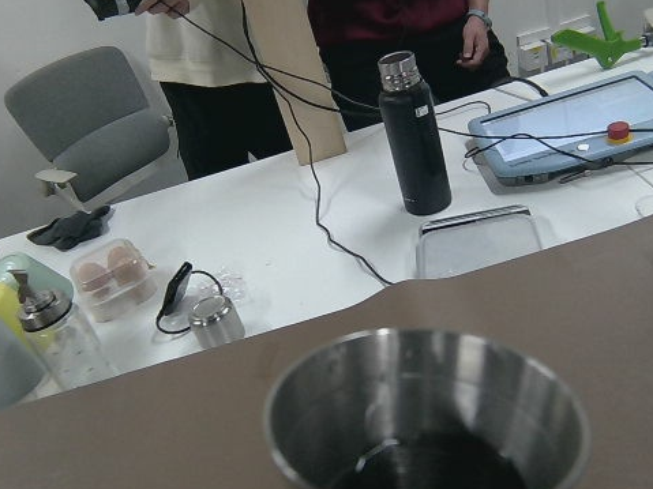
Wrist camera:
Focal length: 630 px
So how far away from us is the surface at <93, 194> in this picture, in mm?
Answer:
2142
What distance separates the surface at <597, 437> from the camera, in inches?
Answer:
16.3
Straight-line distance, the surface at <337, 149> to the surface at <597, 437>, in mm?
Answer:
822
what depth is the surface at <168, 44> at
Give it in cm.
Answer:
156.0
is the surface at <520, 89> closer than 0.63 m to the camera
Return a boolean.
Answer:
false
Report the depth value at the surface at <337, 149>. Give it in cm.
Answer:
116.1
